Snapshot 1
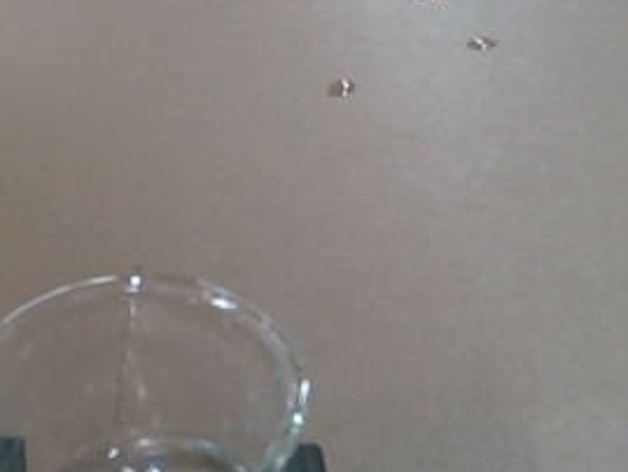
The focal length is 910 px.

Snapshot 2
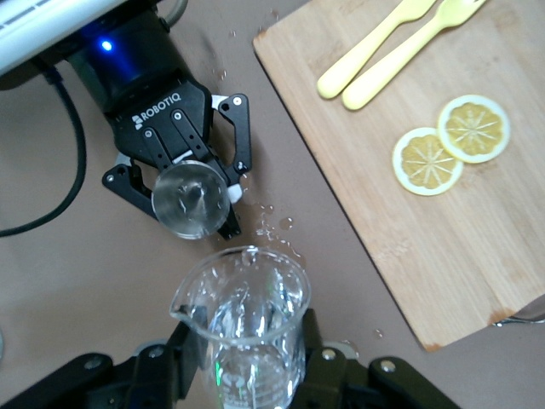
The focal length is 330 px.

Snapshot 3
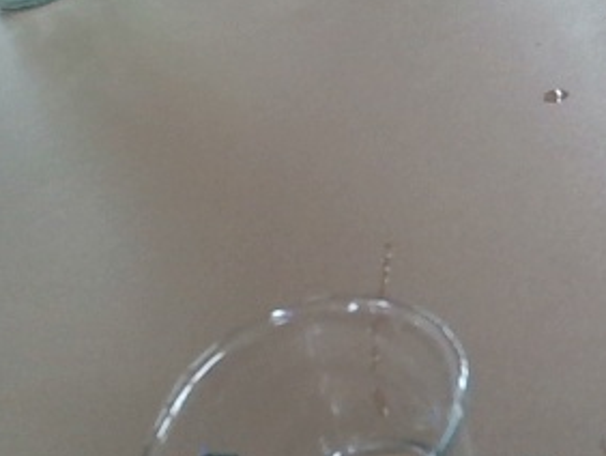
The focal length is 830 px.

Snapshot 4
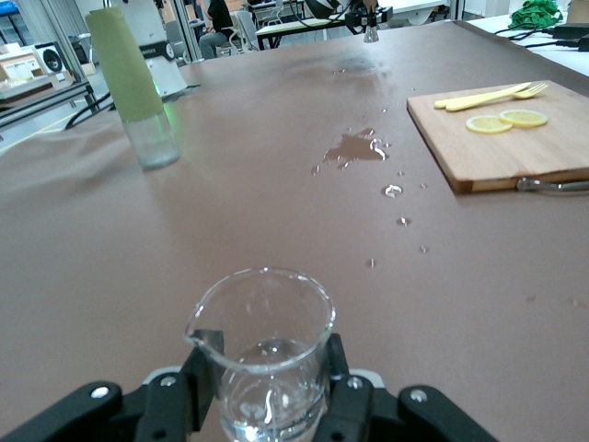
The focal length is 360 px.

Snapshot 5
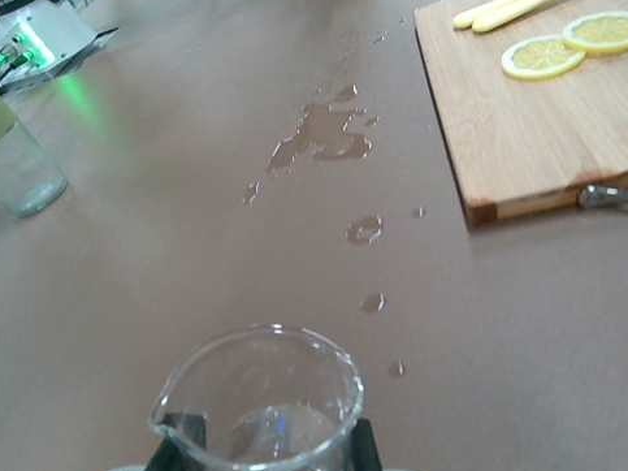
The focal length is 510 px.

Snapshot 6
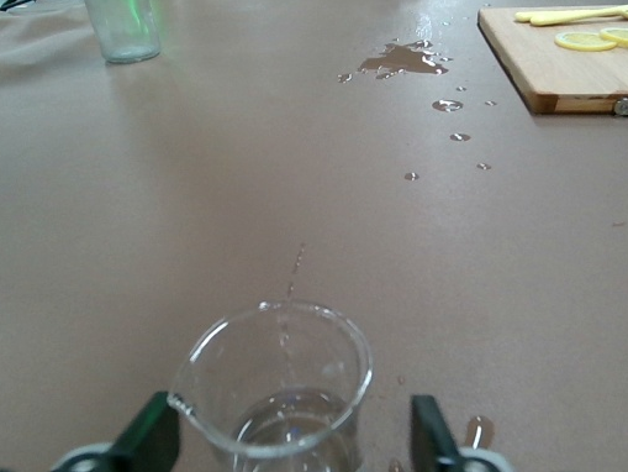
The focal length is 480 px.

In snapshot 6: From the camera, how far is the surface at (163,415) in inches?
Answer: approx. 5.5 in
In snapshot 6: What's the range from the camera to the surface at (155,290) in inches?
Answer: approx. 9.4 in
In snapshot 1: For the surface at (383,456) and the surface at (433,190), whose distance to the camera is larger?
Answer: the surface at (433,190)
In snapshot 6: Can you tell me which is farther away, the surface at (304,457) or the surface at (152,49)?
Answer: the surface at (152,49)
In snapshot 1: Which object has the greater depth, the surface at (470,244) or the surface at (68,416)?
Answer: the surface at (470,244)
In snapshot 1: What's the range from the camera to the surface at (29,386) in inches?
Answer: approx. 6.2 in
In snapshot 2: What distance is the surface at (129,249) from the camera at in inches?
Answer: approx. 13.9 in
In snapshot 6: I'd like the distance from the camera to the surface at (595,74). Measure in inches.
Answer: approx. 15.6 in
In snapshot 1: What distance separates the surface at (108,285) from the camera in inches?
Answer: approx. 6.6 in
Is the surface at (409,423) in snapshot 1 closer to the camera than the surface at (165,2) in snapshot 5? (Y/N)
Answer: Y
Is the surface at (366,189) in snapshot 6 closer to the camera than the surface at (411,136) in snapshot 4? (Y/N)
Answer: Y
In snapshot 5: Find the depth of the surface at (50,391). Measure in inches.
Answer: approx. 13.0 in
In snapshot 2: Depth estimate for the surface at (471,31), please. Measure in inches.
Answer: approx. 11.1 in
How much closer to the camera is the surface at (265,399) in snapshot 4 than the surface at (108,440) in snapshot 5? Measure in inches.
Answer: 6.0 in
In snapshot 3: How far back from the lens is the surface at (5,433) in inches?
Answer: approx. 9.3 in
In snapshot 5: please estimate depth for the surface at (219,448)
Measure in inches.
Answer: approx. 6.2 in
